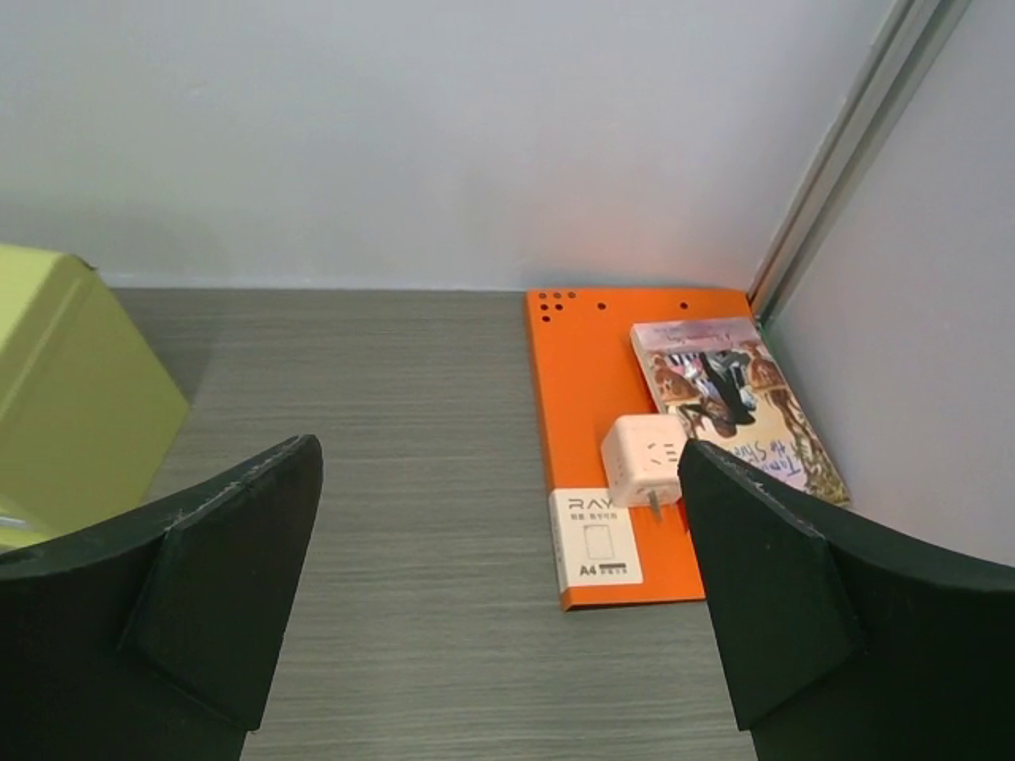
If you swept your gaze across the photo from one side edge to the other, which edge, right or left, should you start from to reach the illustrated paper booklet as late as possible?
Answer: left
If the image is split into two equal columns numbered 0 and 1 from the right, which holds the illustrated paper booklet, column 1 or column 0?
Answer: column 0
